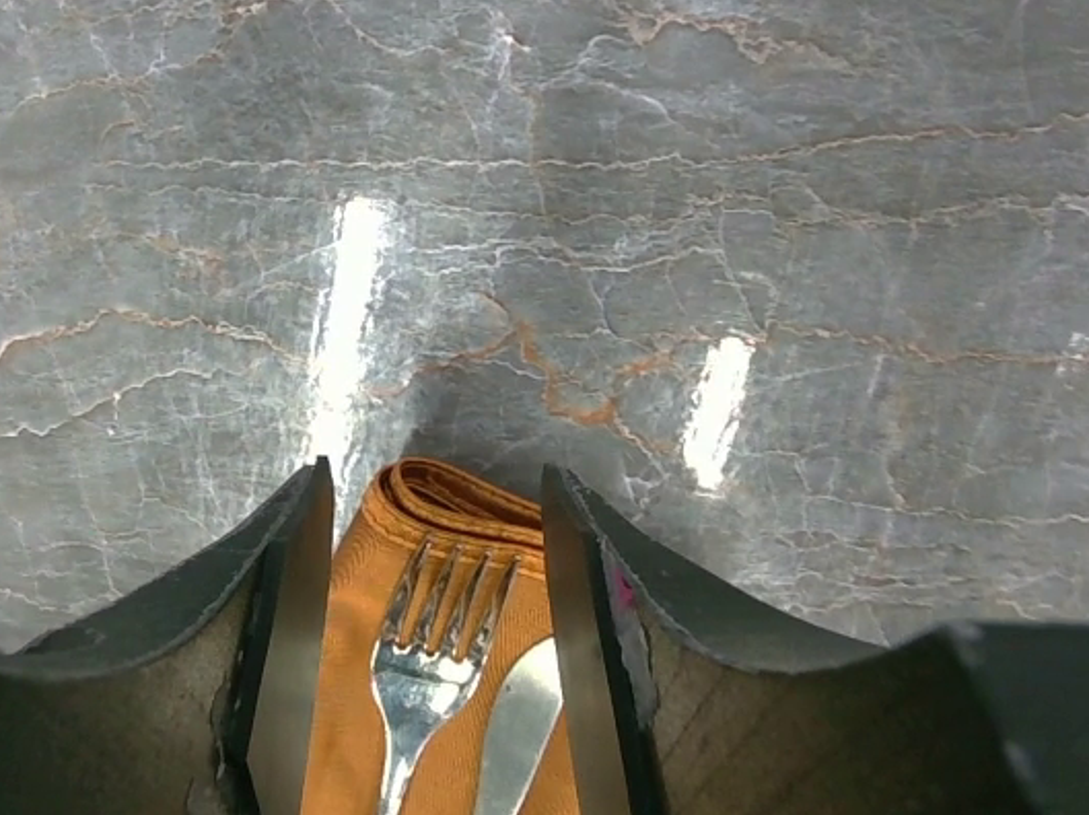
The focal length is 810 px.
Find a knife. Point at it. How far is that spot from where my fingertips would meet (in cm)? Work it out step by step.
Where the fingertips would meet: at (436, 485), depth ~ 14.9 cm
Knife: at (525, 709), depth ~ 19.3 cm
Ahead = object depth - fingertip depth = 19.3 - 14.9 = 4.4 cm
Right of the fingertips ~ 2.1 cm
Down from the fingertips ~ 6.0 cm
Straight-line distance = sqrt(ahead**2 + right**2 + down**2) = sqrt(4.4**2 + 2.1**2 + 6.0**2) = 7.7 cm
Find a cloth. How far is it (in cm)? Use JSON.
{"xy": [420, 499], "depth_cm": 17.7}
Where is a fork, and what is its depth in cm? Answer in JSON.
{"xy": [425, 680], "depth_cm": 18.9}
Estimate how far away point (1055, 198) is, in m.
0.161
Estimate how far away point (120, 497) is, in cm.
20.6
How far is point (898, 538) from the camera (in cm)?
18.1
